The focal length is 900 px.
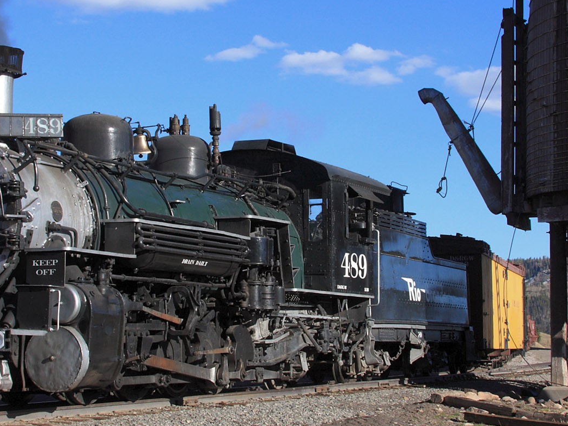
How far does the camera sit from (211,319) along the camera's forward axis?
39.8 ft

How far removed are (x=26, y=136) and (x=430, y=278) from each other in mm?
10801

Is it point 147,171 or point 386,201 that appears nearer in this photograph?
point 147,171

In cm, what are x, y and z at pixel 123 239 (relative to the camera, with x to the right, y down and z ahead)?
(-183, 30, 1025)

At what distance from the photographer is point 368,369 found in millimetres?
16082

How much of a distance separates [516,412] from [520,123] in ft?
17.8

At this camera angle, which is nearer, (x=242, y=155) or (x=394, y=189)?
(x=242, y=155)

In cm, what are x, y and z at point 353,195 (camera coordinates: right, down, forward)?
(122, -31, 1588)

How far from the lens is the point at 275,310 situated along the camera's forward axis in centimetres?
1285

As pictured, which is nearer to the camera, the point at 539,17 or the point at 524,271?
the point at 539,17

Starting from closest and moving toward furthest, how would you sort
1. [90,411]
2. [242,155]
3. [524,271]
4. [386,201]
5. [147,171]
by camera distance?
[90,411] → [147,171] → [242,155] → [386,201] → [524,271]

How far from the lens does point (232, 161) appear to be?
52.0 ft

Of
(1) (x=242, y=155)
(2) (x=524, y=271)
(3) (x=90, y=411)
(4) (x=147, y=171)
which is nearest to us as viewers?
(3) (x=90, y=411)

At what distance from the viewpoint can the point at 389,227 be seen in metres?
16.9

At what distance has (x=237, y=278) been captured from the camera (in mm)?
12434

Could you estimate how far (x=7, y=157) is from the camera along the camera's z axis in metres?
9.82

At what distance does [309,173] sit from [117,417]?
22.5ft

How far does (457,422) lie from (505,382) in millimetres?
7612

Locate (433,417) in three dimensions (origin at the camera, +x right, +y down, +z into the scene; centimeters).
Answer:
(185, 254, 1128)

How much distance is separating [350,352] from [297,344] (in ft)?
6.21

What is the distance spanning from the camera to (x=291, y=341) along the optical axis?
13800mm

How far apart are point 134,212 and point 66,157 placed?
1053 millimetres

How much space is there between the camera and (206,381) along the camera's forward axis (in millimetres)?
11778
